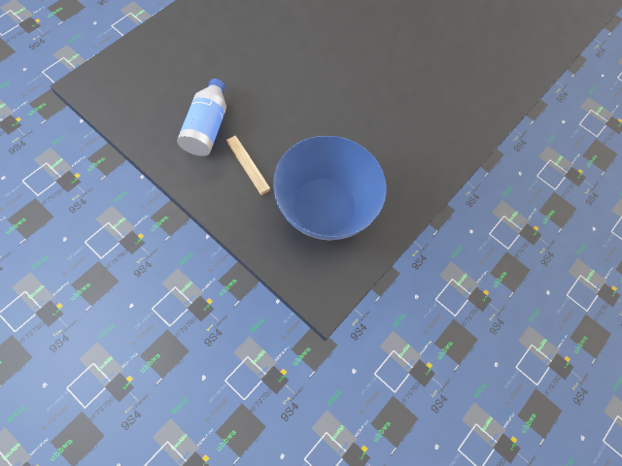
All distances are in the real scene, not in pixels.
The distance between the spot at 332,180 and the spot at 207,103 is 268mm.
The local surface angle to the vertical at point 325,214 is 90 deg.
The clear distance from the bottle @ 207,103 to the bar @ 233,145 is 21mm.
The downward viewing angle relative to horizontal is 67 deg.
